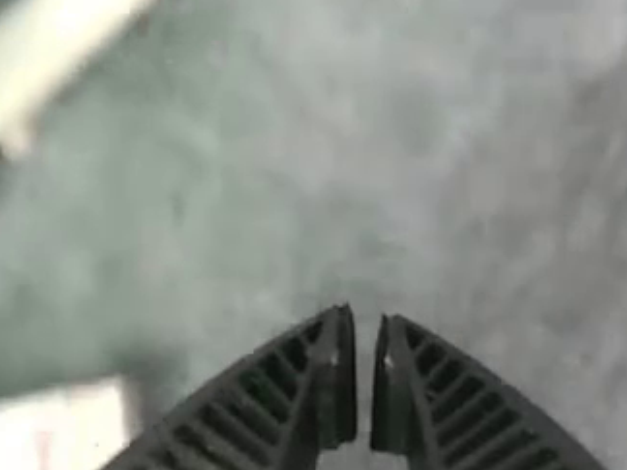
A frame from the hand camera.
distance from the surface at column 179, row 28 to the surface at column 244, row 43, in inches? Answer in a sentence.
The vector from the surface at column 179, row 28 to the surface at column 244, row 43 has a length of 0.4 in.
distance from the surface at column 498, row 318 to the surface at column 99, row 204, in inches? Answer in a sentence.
The vector from the surface at column 498, row 318 to the surface at column 99, row 204 has a length of 2.5 in.
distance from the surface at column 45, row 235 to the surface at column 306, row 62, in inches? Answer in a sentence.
The vector from the surface at column 45, row 235 to the surface at column 306, row 62 has a length of 1.8 in.
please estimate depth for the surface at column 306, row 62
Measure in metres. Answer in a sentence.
Looking through the camera, the surface at column 306, row 62 is about 0.137 m away.
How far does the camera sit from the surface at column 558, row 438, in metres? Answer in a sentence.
The surface at column 558, row 438 sits 0.101 m from the camera.
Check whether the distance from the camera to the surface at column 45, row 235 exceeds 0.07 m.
yes
